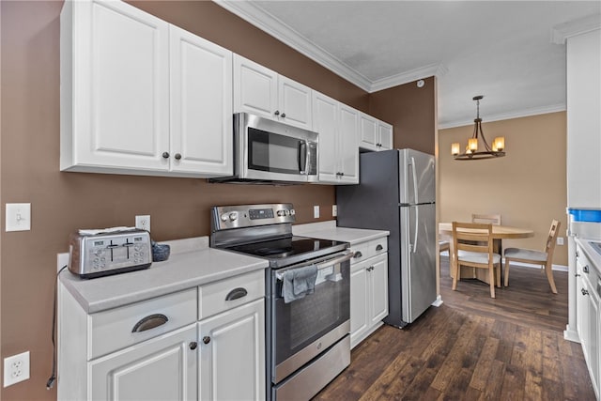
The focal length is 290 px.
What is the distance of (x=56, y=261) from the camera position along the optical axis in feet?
4.60

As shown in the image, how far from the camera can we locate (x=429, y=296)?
10.0 ft

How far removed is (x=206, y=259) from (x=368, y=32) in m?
2.40

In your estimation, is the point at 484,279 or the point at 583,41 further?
the point at 484,279

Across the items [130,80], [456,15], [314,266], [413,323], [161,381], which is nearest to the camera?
[161,381]

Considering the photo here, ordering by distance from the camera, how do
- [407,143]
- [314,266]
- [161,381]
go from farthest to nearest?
[407,143] > [314,266] > [161,381]

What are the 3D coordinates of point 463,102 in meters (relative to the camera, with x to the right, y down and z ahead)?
(2.54, -1.52, 4.50)

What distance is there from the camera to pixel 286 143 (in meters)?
2.06

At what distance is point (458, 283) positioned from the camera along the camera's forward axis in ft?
13.3

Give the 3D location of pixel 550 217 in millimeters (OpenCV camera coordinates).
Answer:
(4064, 274, 4695)

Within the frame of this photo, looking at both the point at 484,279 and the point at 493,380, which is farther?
the point at 484,279

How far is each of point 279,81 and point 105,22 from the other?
1091mm

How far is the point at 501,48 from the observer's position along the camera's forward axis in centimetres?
290

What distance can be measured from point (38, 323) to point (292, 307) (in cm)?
122

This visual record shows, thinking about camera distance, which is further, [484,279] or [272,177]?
[484,279]

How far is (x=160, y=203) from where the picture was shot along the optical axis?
176 centimetres

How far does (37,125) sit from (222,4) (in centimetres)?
151

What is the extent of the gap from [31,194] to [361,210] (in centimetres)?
248

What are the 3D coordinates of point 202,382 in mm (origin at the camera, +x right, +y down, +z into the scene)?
(-430, 798, 1267)

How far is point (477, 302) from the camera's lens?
3340 millimetres

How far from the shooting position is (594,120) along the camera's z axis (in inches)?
96.6

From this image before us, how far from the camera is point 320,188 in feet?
9.84

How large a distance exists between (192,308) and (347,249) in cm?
119
